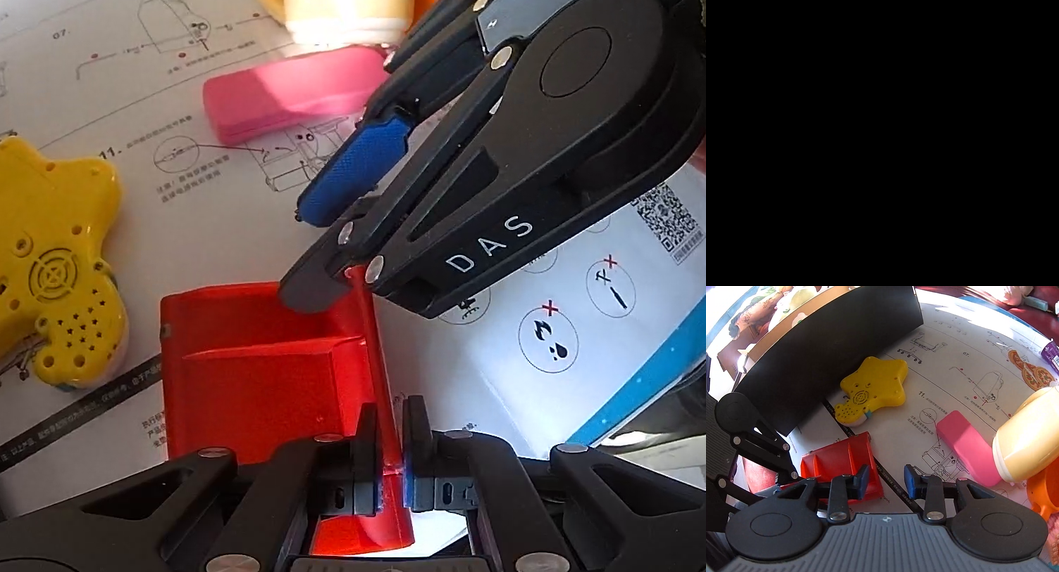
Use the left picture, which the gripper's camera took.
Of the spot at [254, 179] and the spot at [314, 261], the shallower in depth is the spot at [314, 261].
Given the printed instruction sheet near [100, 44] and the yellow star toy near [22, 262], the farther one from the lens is the printed instruction sheet.
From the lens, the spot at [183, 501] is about 0.077 m away.
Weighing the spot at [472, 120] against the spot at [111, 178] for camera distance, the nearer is the spot at [472, 120].
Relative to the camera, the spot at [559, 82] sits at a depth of 0.089 m.
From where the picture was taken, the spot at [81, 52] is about 0.247 m away.
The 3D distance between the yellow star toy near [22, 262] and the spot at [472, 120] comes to 0.163 m.
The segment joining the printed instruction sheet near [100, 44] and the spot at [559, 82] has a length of 0.265 m.
